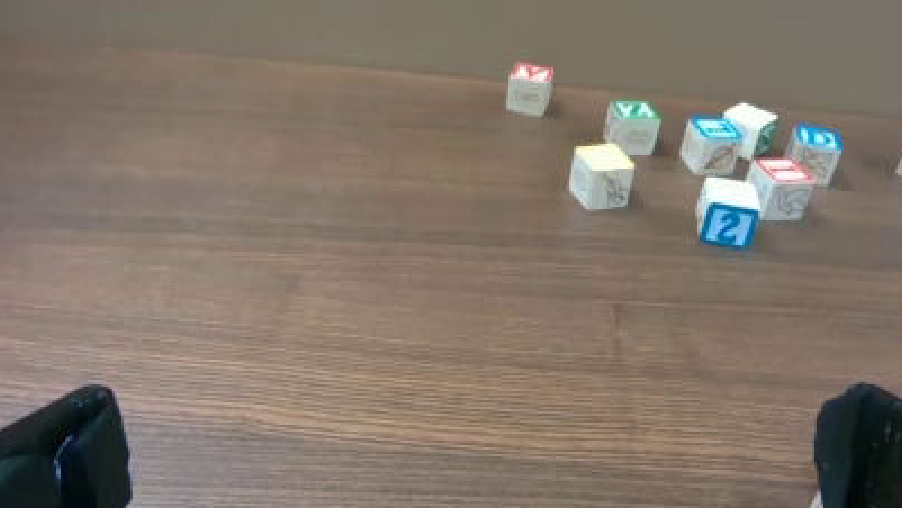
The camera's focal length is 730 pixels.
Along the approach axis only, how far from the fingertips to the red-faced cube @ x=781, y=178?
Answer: 34.0 centimeters
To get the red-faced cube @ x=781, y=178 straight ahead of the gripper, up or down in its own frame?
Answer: down
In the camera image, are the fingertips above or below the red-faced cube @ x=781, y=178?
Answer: below
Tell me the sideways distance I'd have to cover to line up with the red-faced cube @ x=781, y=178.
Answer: 18.6 centimeters right
